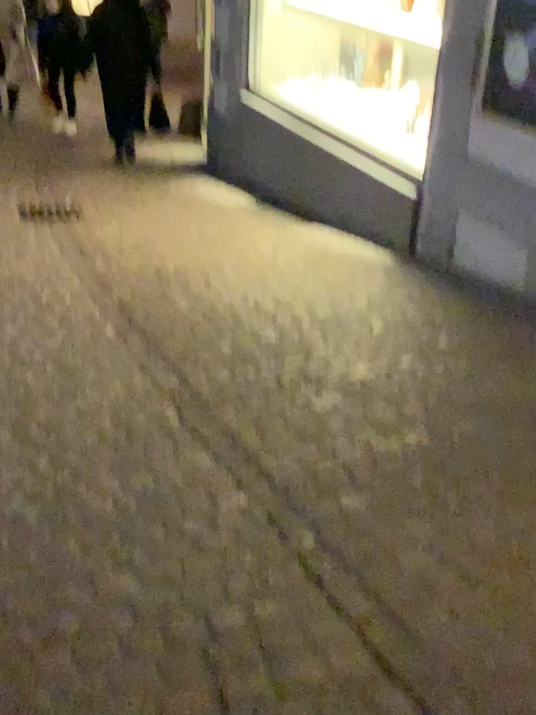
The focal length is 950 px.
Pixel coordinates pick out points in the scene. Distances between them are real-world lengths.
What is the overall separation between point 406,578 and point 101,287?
87.4 inches

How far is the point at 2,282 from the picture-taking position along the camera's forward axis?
406cm

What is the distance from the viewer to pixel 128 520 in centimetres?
247

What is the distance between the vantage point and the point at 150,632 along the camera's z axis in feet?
6.59

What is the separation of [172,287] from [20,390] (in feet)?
3.50

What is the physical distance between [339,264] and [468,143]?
0.90 meters

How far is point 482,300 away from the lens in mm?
3900

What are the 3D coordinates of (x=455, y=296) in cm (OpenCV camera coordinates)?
(78, -26, 394)

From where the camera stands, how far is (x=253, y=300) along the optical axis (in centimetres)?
386

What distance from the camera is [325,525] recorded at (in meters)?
2.48

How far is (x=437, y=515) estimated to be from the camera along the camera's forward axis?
99.4 inches

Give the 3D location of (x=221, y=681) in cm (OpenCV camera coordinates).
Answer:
(-9, 64, 187)

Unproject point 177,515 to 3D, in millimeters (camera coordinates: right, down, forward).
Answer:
(-238, 416, 2504)

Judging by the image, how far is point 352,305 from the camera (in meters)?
3.75

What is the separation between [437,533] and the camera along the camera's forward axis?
2.44 meters
